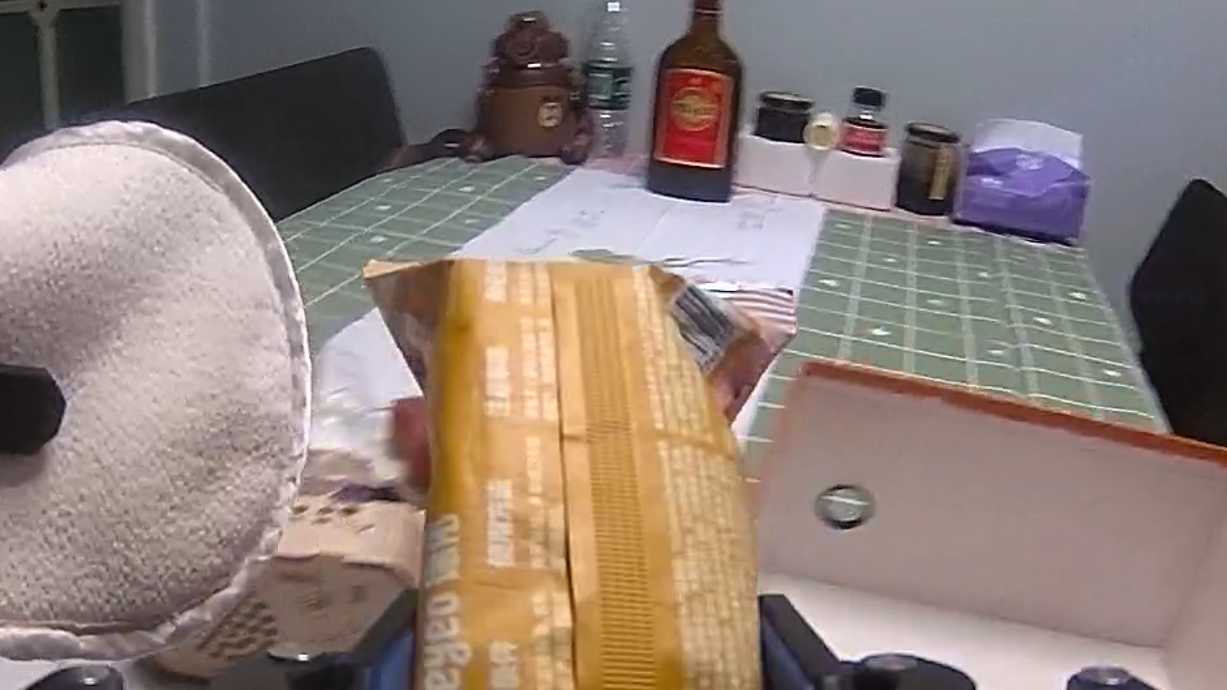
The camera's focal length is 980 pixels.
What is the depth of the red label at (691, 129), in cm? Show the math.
Actual span ≈ 10.7 cm
Edges: (689, 165), (697, 68)
Apparent span = √((697 − 689)² + (165 − 68)²) = 97 px
Depth = focal length × actual span ÷ apparent span = 980 × 10.7 ÷ 97 = 108.1 cm
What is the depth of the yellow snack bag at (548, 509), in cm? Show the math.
Actual span ≈ 4.4 cm
Edges: (428, 512), (746, 506)
Apparent span = √((746 − 428)² + (512 − 506)²) = 318 px
Depth = focal length × actual span ÷ apparent span = 980 × 4.4 ÷ 318 = 13.6 cm
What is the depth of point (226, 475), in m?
0.208
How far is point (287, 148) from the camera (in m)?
0.956
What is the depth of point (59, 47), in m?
1.580
